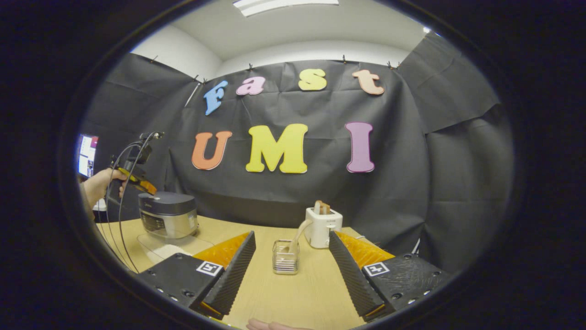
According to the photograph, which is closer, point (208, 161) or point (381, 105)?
point (381, 105)

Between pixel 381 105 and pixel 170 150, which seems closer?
pixel 381 105

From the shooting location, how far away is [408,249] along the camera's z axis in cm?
65.5

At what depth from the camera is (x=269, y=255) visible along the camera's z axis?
19.17 inches

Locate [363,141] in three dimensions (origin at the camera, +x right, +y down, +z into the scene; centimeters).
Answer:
(40.7, -23.8, 76.8)

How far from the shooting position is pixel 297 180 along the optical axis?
0.81 meters

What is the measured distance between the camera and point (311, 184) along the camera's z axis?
2.631 ft

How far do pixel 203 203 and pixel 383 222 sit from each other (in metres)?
1.12

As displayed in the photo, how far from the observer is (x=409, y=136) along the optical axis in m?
0.67

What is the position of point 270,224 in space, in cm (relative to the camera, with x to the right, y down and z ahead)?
(-11.9, 28.9, 81.3)

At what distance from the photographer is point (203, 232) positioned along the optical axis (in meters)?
0.62

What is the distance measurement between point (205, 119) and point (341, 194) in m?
1.13

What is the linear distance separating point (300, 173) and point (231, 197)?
43.5 centimetres

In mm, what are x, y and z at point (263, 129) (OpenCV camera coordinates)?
(-166, -343, 863)

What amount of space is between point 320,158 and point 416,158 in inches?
23.27

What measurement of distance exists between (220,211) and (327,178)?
67.3cm

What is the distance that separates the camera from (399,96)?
0.67m

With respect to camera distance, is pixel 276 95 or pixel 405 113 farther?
pixel 276 95

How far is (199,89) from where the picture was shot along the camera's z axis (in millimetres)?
965

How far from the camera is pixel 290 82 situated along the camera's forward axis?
2.819 feet

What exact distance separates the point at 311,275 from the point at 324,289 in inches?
3.37
